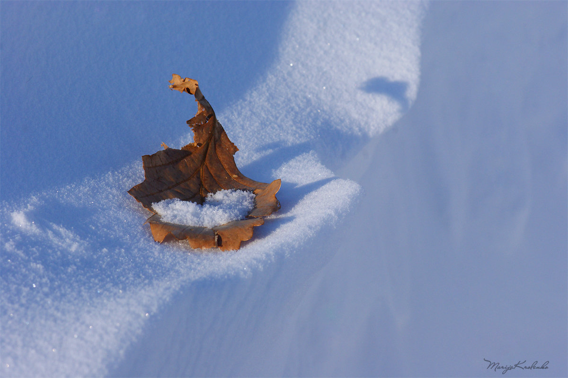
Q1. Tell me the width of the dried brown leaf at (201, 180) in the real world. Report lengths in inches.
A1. roughly 3.9 inches

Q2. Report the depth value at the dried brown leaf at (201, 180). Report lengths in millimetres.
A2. It's roughly 347 millimetres from the lens.

